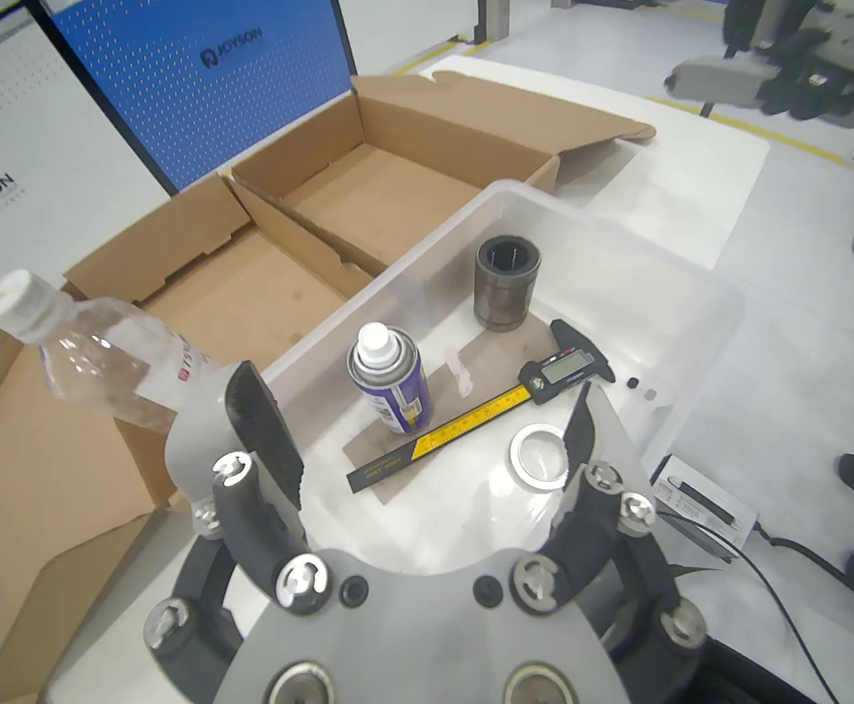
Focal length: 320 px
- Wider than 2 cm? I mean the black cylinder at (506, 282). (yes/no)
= Yes
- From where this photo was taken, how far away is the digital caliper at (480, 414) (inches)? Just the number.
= 10.2
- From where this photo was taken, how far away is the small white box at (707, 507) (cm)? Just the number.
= 75.3
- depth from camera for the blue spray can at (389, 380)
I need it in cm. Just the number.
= 18.3
